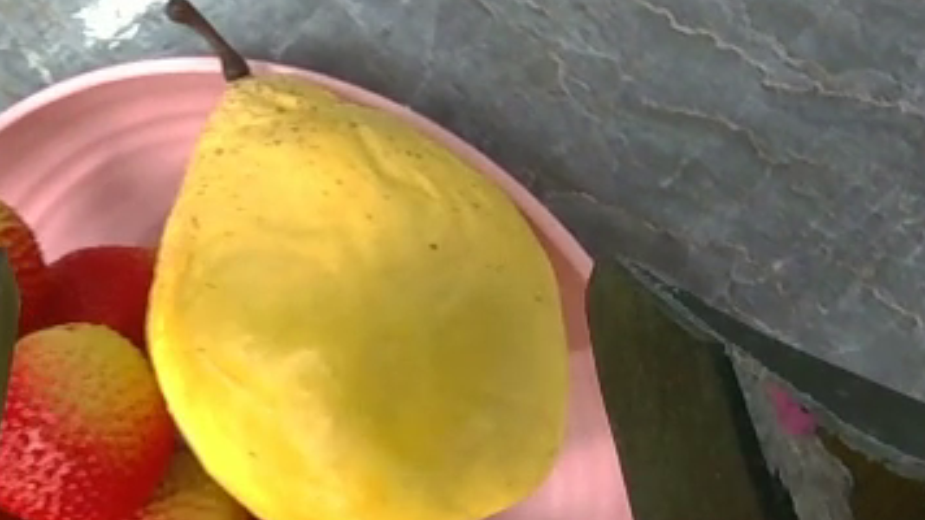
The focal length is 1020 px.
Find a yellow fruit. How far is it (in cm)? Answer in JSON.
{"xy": [357, 336], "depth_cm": 15.4}
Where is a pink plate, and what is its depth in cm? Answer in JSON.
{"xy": [92, 154], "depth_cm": 23.7}
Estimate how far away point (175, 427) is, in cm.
19.2
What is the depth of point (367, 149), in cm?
16.9
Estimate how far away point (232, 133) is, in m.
0.180
